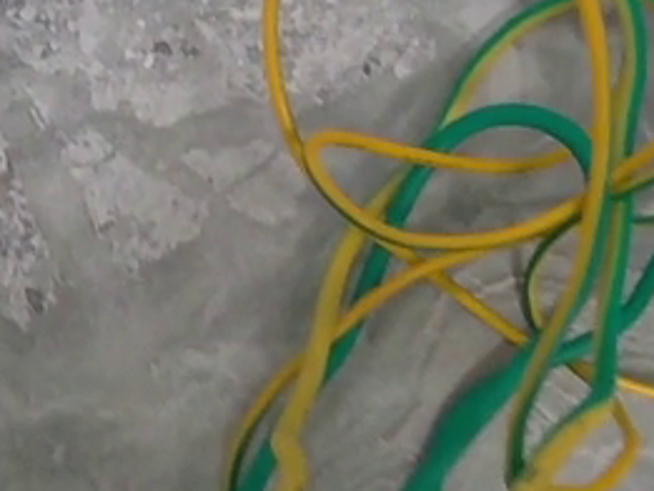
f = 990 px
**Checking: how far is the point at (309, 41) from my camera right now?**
14.5 cm

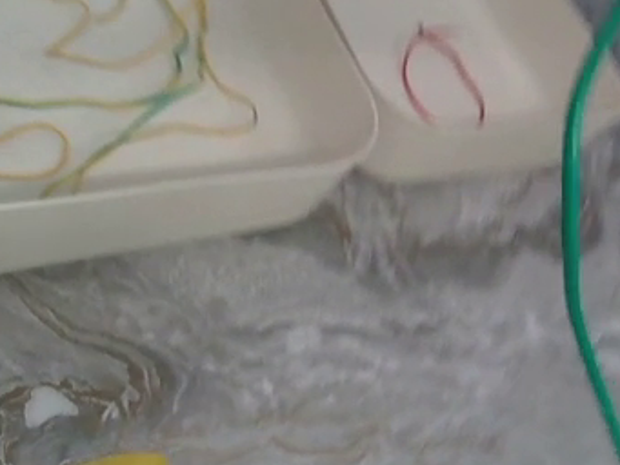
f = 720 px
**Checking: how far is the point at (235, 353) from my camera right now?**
38.4 cm

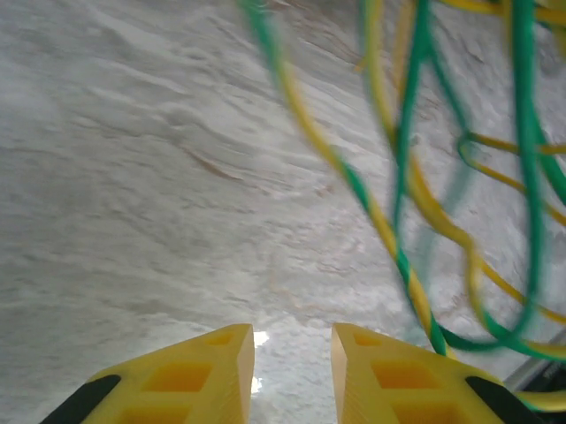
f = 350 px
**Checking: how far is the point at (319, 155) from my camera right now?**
17.1 cm

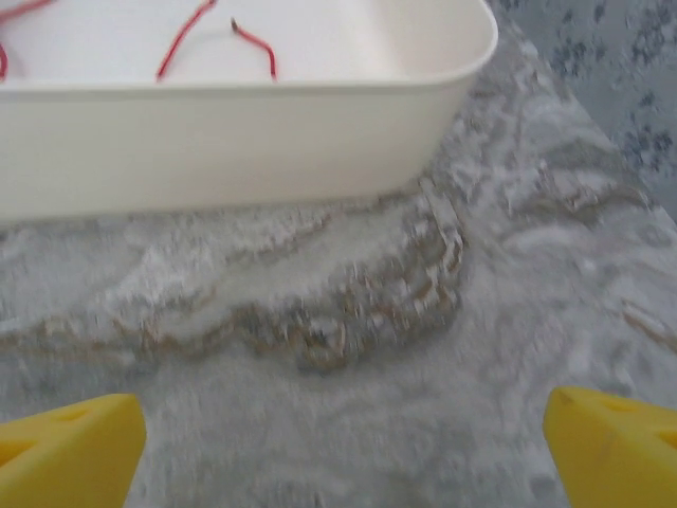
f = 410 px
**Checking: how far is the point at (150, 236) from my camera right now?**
18.2 cm

